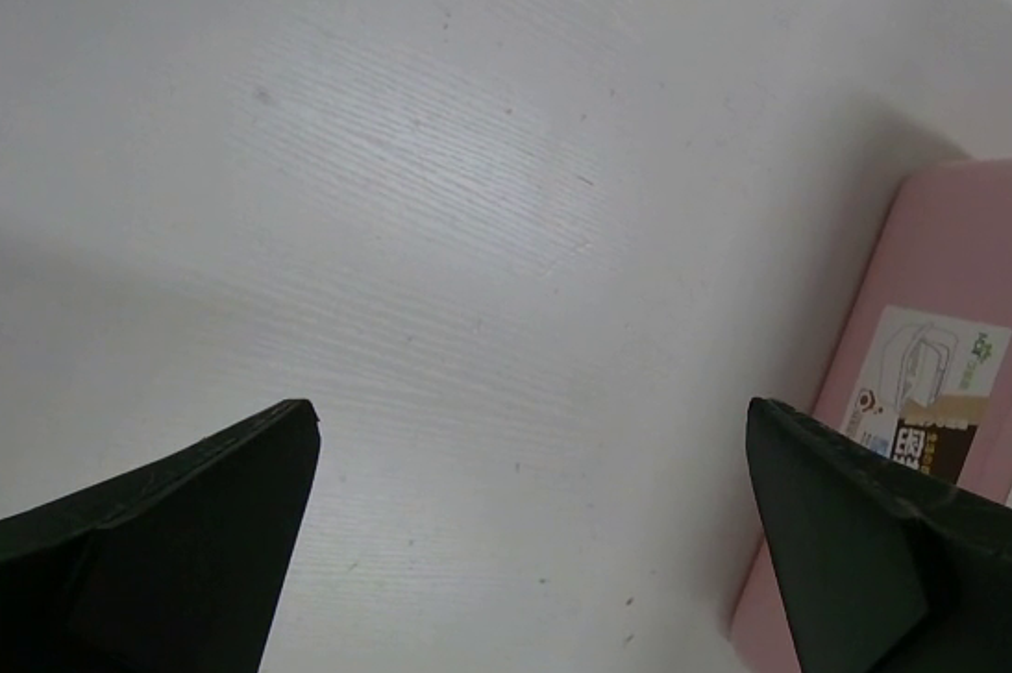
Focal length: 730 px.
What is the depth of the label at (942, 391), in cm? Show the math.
True size ≈ 7.5 cm
Opposite edges: (865, 363), (985, 407)
Size in the image = sqrt((985 - 865)^2 + (407 - 363)^2) = 128 px
Distance = focal length * true size / size in the image = 730 * 7.5 / 128 = 42.8 cm
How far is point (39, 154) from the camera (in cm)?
23.5
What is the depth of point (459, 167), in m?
0.312
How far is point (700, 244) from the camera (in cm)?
39.3
